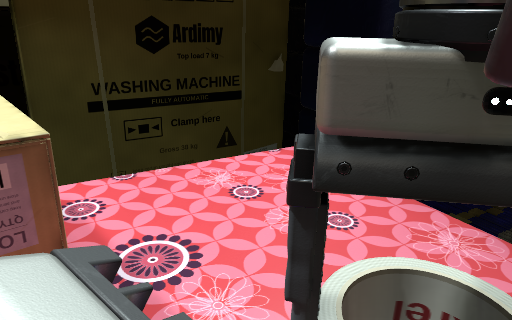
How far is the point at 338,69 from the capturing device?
0.114 metres

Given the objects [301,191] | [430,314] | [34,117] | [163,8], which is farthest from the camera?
[163,8]

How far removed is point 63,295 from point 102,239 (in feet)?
1.216

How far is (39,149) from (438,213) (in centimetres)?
47.4

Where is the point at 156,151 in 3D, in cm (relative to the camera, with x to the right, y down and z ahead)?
(-33.0, -2.8, 128.9)

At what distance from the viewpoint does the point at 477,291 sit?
0.615 ft

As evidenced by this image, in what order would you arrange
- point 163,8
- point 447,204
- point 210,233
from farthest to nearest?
point 447,204
point 163,8
point 210,233

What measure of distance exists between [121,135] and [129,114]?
0.232ft

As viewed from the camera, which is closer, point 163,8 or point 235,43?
point 163,8

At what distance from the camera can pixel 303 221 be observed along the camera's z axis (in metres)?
0.146

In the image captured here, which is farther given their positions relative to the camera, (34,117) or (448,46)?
(34,117)

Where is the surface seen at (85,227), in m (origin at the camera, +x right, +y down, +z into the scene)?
(-0.202, 0.080, 0.461)

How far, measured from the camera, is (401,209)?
52.7cm

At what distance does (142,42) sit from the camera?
45.73 inches

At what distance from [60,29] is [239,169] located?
2.395ft

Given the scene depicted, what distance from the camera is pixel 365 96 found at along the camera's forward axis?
115 millimetres

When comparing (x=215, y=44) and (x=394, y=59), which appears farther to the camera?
(x=215, y=44)

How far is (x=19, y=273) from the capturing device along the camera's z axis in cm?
9.4

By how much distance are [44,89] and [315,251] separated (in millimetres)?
1120

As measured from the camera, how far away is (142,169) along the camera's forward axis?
1283 millimetres

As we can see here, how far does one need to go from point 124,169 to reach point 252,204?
83.4 cm

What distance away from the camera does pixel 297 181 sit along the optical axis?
0.461 feet

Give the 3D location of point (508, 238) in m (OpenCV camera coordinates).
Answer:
(0.952, 0.296, 1.464)
